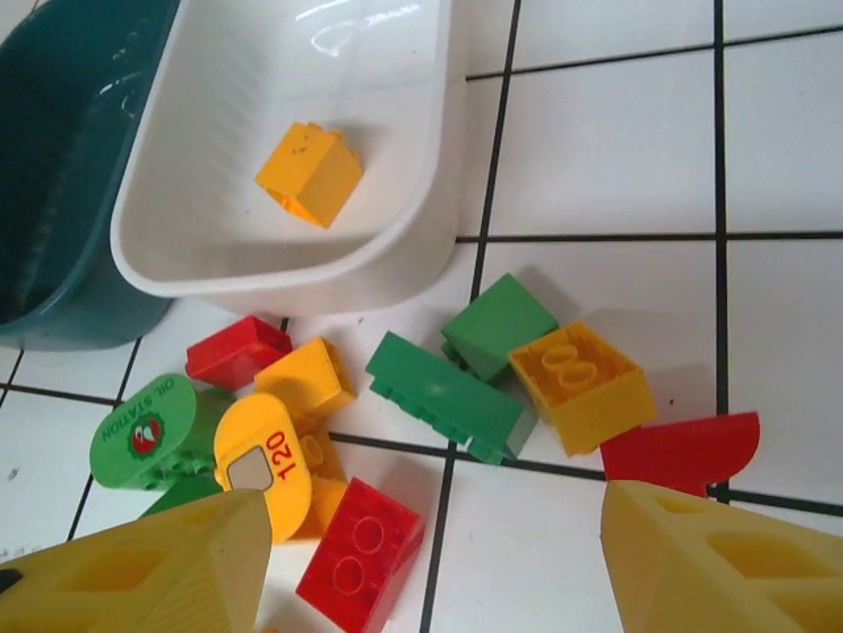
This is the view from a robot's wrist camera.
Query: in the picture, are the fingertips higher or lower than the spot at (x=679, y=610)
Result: Higher
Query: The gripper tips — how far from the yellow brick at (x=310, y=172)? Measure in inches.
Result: 8.0 inches
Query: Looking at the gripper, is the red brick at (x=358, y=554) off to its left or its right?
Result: Left
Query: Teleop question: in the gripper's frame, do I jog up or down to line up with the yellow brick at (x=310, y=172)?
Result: Up
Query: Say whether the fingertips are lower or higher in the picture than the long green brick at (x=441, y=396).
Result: Lower
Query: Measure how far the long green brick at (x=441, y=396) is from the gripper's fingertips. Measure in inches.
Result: 4.0 inches
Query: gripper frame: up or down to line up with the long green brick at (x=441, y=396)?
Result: Down
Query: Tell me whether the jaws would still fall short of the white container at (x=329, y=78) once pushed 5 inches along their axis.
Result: Yes
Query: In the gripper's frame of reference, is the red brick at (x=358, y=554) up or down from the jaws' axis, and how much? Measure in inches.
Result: 3.6 inches down
